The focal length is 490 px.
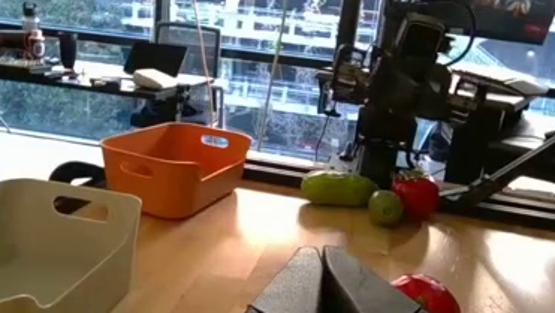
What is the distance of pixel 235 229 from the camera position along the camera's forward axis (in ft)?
1.995

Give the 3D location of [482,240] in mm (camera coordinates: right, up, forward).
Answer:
(284, -116, 663)

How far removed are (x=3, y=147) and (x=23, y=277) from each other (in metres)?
3.570

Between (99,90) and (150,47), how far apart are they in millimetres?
576

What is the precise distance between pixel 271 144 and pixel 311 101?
0.410 metres

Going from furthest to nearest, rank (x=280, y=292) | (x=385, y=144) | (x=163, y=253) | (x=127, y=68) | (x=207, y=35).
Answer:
(x=207, y=35) → (x=127, y=68) → (x=385, y=144) → (x=163, y=253) → (x=280, y=292)

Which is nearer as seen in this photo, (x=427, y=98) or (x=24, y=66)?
(x=427, y=98)

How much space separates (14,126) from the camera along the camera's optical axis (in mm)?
3634

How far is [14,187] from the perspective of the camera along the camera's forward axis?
46.4cm

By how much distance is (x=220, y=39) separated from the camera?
3147 mm

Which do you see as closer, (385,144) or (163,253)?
(163,253)

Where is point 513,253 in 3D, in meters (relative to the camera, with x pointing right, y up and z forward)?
(0.311, -0.128, 0.629)

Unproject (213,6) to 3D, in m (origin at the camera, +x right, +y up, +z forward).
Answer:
(-0.422, 0.977, 3.231)

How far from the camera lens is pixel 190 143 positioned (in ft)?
2.549

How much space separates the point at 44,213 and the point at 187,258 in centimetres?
15.2

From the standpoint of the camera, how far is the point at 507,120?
3.707 ft

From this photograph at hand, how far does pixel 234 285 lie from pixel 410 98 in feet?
0.957

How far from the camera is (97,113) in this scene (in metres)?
3.491

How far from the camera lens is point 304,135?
130.51 inches

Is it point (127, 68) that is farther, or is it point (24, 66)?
point (127, 68)

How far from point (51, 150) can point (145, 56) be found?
1.430m

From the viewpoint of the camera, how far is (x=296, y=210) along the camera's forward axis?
2.278 feet

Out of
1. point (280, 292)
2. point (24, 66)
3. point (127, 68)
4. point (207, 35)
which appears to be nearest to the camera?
point (280, 292)
